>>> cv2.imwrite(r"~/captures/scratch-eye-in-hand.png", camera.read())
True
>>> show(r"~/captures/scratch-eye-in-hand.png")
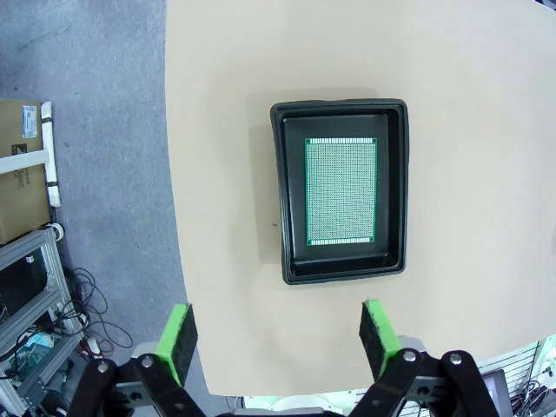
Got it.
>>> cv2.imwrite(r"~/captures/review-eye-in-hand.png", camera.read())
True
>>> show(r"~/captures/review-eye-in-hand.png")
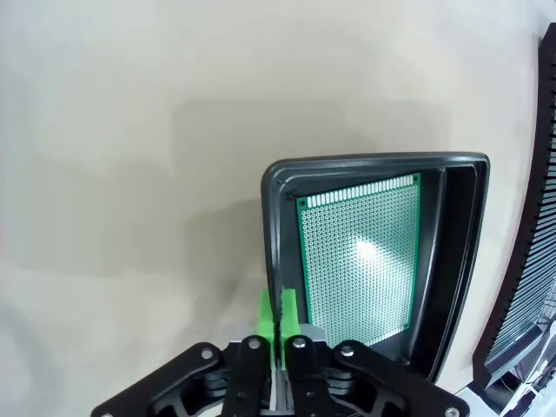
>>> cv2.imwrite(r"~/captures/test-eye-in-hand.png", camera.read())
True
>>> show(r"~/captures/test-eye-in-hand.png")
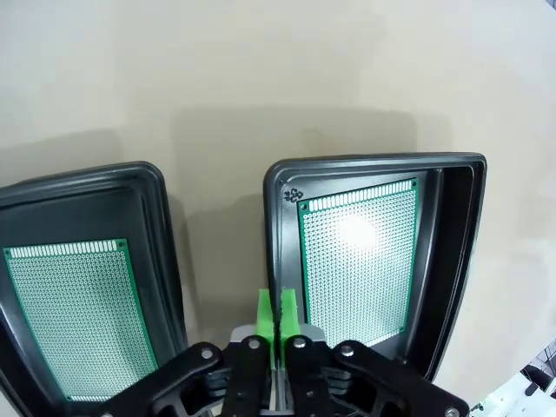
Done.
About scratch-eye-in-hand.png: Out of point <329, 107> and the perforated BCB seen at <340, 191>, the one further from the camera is the perforated BCB seen at <340, 191>.
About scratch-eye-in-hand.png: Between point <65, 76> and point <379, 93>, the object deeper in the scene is point <65, 76>.
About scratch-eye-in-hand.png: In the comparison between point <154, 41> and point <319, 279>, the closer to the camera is point <319, 279>.
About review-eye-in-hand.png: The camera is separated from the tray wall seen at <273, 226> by 0.113 meters.
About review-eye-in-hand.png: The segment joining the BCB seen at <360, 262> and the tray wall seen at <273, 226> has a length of 0.071 meters.
